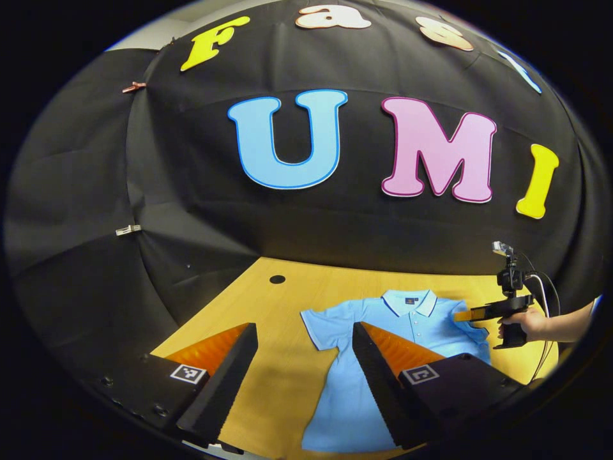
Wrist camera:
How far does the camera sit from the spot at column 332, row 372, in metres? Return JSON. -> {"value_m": 0.304}
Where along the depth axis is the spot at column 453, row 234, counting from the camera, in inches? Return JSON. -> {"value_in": 20.7}
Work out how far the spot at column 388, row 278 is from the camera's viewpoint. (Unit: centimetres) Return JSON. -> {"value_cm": 65.5}
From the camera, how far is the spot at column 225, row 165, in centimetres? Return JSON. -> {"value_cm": 56.6}
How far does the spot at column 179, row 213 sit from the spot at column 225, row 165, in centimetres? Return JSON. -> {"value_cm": 31.9}
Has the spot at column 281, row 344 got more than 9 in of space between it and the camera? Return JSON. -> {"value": true}
